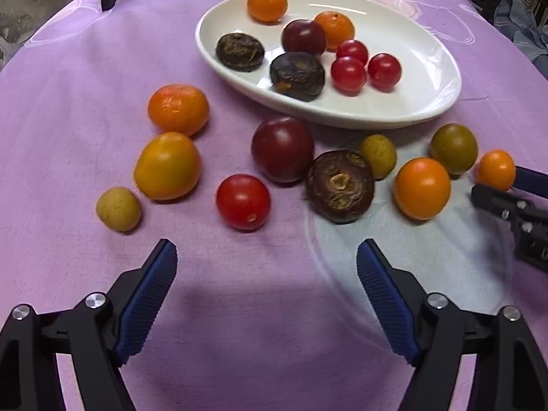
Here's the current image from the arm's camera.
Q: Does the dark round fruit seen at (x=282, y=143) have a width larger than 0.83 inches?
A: yes
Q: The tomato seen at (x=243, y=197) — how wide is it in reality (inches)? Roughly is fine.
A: About 1 inch across.
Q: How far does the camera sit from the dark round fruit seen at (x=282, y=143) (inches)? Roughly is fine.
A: Its depth is about 6 inches.
